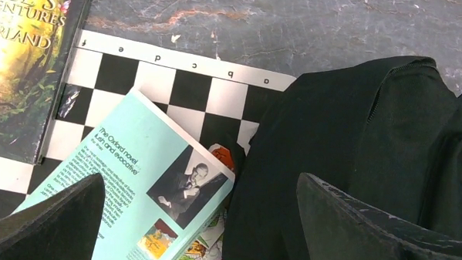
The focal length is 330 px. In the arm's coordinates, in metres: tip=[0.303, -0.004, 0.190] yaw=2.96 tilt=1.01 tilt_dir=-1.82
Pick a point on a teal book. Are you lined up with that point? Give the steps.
Teal book: pixel (169, 183)
Spot straight below the gripper: (186, 183)
Gap right in the picture: about -0.014 m
Gap up in the picture: about 0.000 m
Picture right, in the arm's axes = (cos(yaw), sin(yaw)) = (cos(2.96), sin(2.96)) = (-0.984, 0.181)
Picture up, in the arm's axes = (-sin(yaw), cos(yaw)) = (-0.181, -0.984)
Move = gap right * picture right + gap up * picture up = -0.014 * (-0.984, 0.181) + 0.000 * (-0.181, -0.984) = (0.014, -0.003) m
New position = tip + move = (0.303, -0.004) + (0.014, -0.003) = (0.317, -0.007) m
Length of the move = sqrt(0.014^2 + (-0.003)^2) = 0.014 m
Lined up (within 0.02 m)? 0.014 < 0.02, so yes
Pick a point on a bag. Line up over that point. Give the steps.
Bag: pixel (393, 144)
Spot straight below the gripper: (186, 183)
Gap right in the picture: about 0.182 m
Gap up in the picture: about 0.032 m
Picture right, in the arm's axes = (cos(yaw), sin(yaw)) = (cos(2.96), sin(2.96)) = (-0.984, 0.181)
Picture up, in the arm's axes = (-sin(yaw), cos(yaw)) = (-0.181, -0.984)
Move = gap right * picture right + gap up * picture up = 0.182 * (-0.984, 0.181) + 0.032 * (-0.181, -0.984) = (-0.185, 0.001) m
New position = tip + move = (0.303, -0.004) + (-0.185, 0.001) = (0.118, -0.003) m
Length of the move = sqrt((-0.185)^2 + 0.001^2) = 0.185 m
Already lined up (within 0.02 m)? 0.185 >= 0.02, so no
